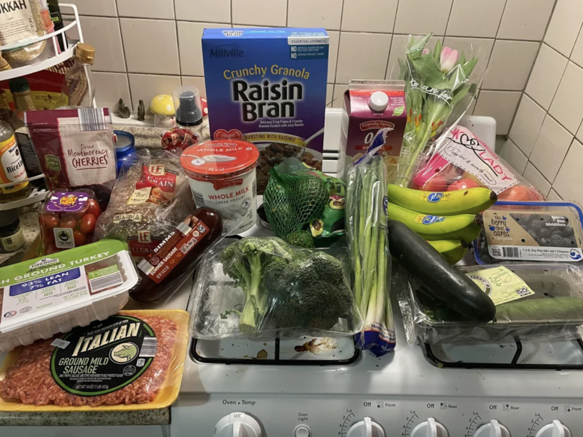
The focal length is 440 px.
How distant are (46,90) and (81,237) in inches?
13.6

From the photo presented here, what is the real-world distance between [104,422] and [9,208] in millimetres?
474

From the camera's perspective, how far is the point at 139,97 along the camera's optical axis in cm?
110

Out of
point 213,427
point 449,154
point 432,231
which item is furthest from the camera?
point 449,154

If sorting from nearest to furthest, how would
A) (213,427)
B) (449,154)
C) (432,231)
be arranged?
(213,427)
(432,231)
(449,154)

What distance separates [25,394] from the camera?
21.6 inches

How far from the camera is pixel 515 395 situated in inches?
23.6

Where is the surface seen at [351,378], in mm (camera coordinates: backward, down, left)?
(-602, 219, -83)

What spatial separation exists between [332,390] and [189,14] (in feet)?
2.77

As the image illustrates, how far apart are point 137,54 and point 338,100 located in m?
0.50

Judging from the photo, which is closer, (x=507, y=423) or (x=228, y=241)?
(x=507, y=423)

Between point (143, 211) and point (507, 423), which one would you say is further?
point (143, 211)

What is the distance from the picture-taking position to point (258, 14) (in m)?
0.99

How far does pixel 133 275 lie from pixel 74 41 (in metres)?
0.59

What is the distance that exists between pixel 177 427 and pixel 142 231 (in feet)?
1.01

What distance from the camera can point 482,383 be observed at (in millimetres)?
607

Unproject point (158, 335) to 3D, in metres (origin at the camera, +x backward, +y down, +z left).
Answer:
(-0.62, 0.17, 0.19)

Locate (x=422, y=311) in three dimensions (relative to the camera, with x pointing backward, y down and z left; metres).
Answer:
(-0.64, 0.13, -0.19)

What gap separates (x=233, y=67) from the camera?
2.57 feet

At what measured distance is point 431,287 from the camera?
620mm

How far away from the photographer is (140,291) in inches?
26.4

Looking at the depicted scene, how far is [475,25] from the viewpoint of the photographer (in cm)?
102
